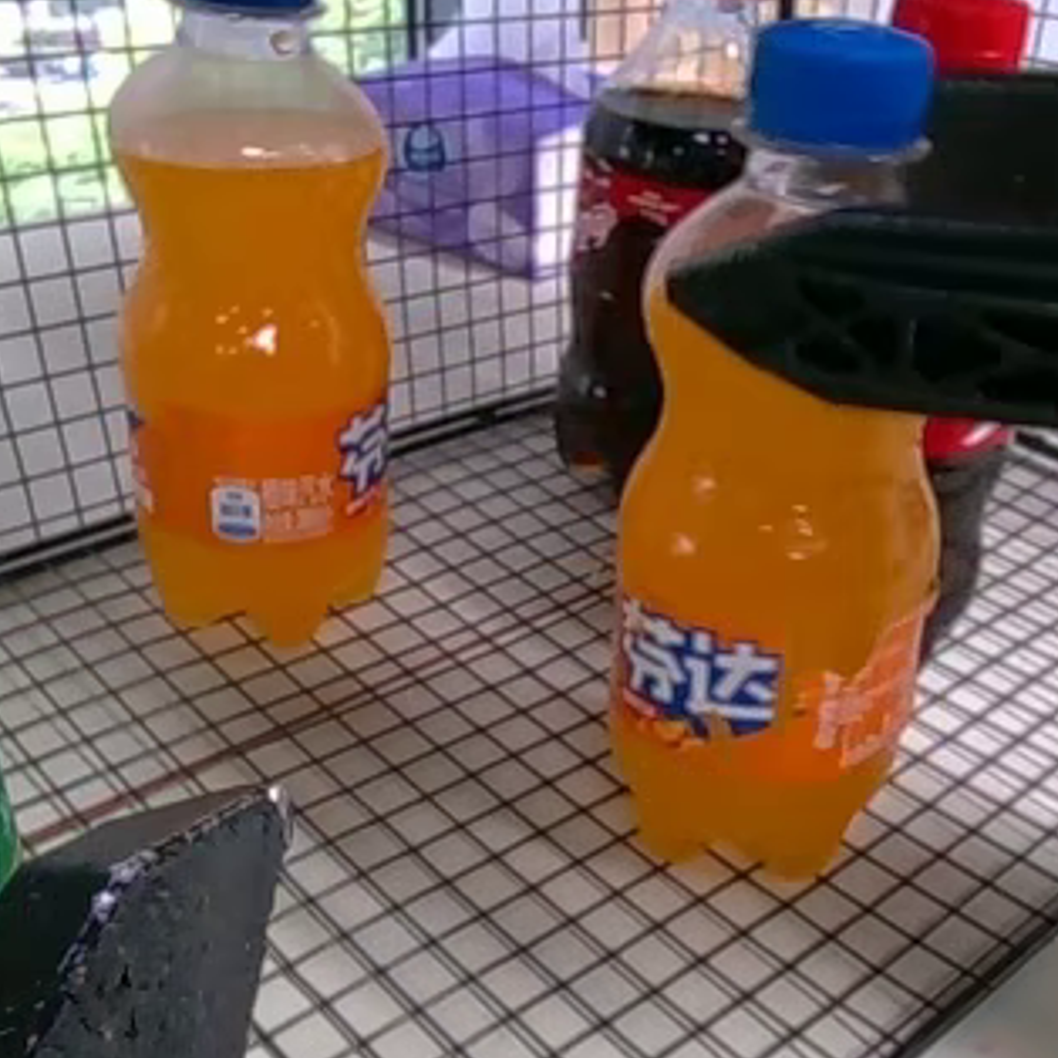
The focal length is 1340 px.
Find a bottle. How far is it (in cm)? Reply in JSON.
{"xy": [244, 139], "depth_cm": 27.6}
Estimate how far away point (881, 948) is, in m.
0.270
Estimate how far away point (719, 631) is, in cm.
24.4
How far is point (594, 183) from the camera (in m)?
0.365
